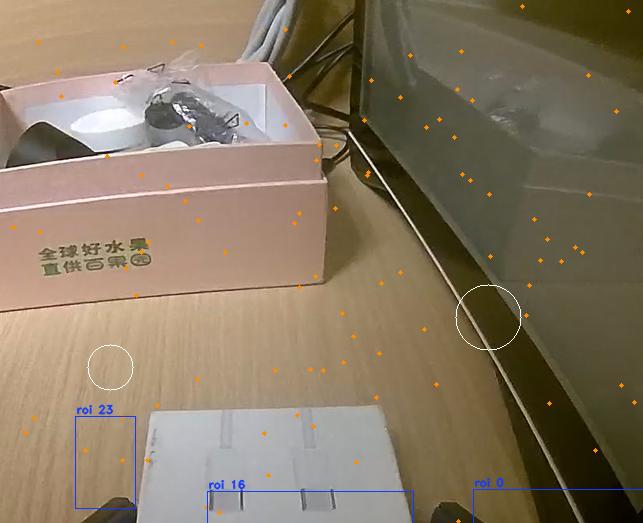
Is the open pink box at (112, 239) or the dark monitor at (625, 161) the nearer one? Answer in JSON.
{"estimate": "dark monitor"}
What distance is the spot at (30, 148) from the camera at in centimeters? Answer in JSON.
{"estimate_cm": 31.9}
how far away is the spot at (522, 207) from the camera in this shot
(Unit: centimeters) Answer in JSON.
{"estimate_cm": 18.3}
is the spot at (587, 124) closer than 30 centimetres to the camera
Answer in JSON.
{"estimate": true}
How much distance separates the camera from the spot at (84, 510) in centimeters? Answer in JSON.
{"estimate_cm": 15.3}
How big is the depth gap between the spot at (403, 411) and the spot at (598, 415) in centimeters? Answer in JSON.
{"estimate_cm": 6.7}
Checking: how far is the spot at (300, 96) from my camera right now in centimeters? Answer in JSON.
{"estimate_cm": 45.7}
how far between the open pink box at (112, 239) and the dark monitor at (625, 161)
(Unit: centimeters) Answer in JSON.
{"estimate_cm": 19.6}
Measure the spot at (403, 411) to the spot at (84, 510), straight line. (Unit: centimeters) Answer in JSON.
{"estimate_cm": 11.4}
